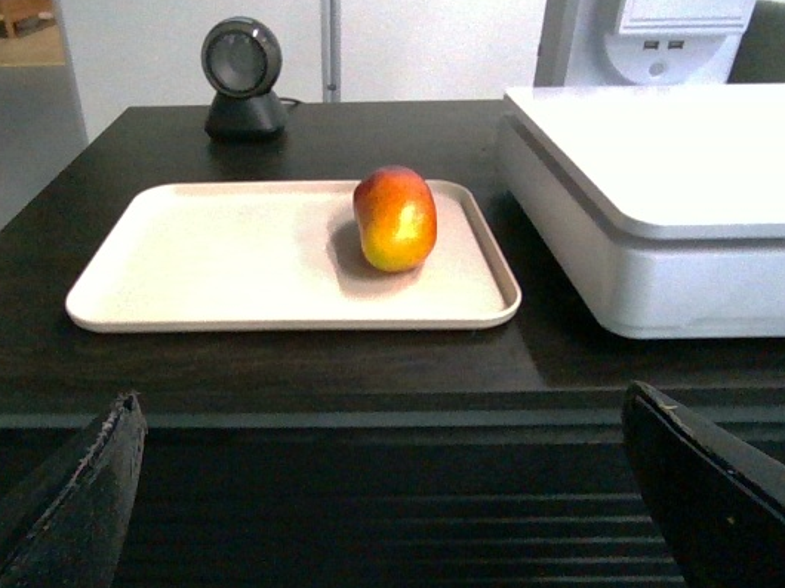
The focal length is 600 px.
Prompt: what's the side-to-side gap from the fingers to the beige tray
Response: Left: 93mm

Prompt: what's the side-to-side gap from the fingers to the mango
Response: Right: 40mm

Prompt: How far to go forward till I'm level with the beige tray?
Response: 330mm

